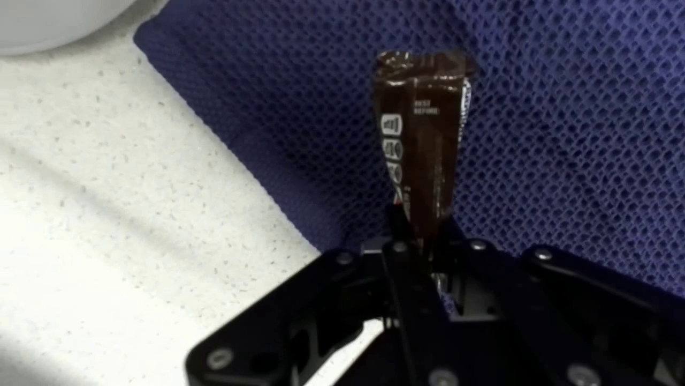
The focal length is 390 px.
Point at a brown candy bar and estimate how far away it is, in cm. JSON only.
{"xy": [428, 128], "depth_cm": 12.8}
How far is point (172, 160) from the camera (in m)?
0.20
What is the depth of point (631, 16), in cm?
14.2
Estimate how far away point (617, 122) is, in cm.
15.9
